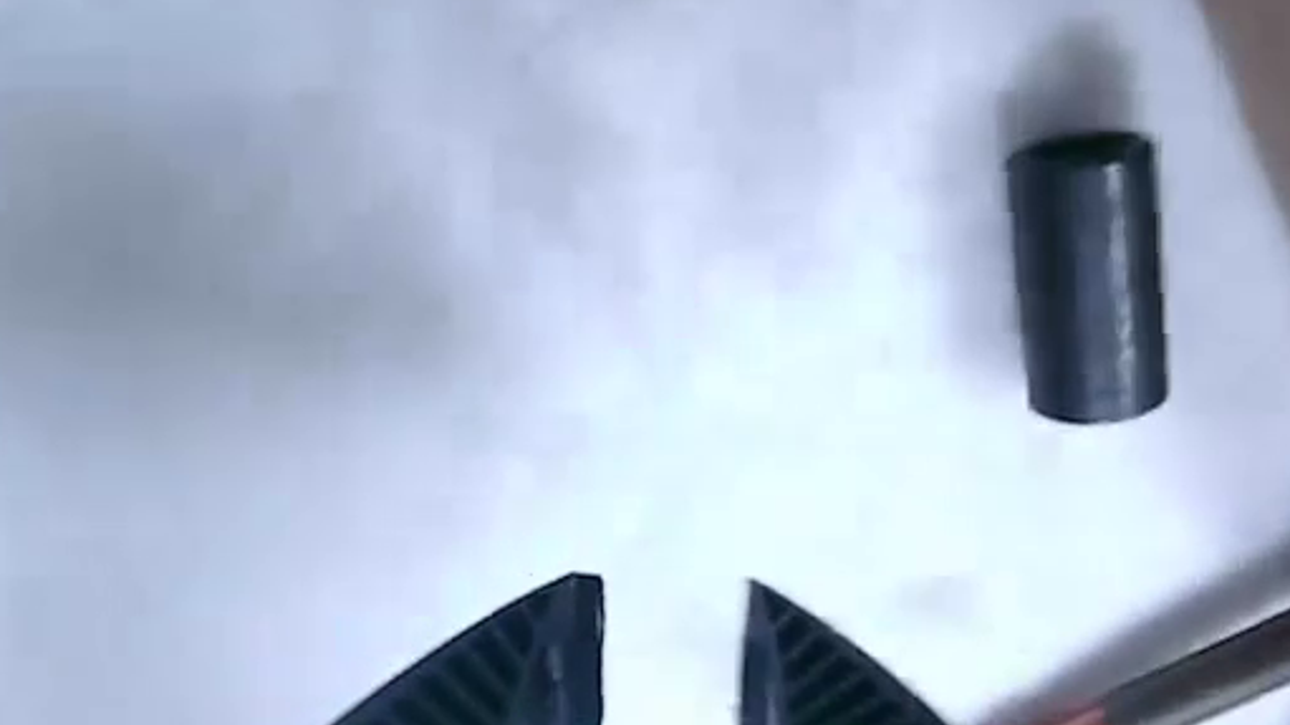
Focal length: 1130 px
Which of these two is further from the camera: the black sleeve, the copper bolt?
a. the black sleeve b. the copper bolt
b. the copper bolt
